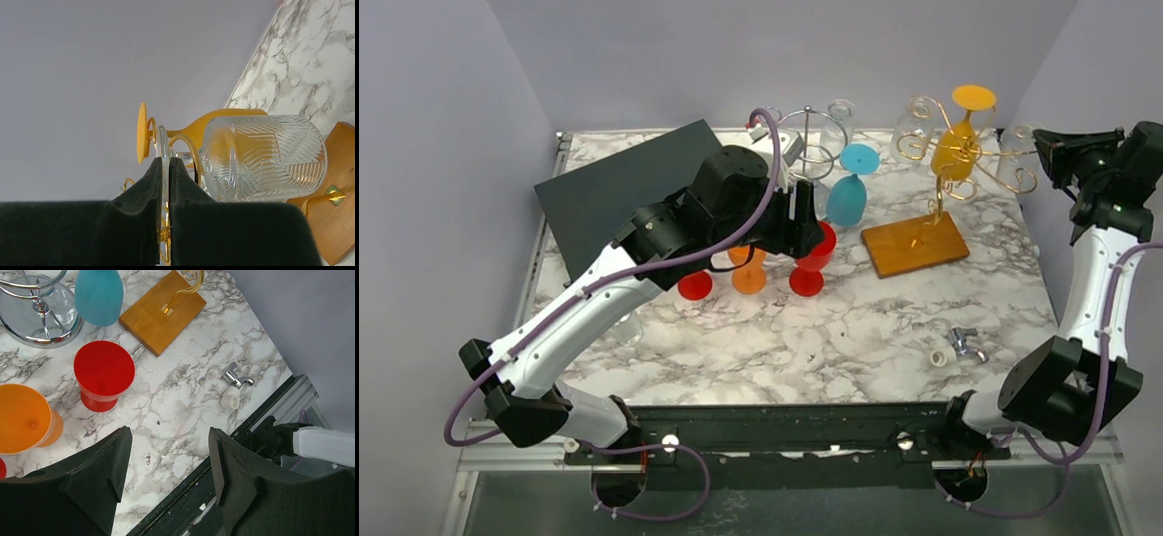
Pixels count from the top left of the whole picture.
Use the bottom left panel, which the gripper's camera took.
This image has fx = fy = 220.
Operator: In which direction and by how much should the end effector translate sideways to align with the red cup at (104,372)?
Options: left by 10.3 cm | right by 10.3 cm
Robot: left by 10.3 cm
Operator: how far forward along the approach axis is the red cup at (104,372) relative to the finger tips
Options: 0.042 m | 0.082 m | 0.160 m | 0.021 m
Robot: 0.160 m
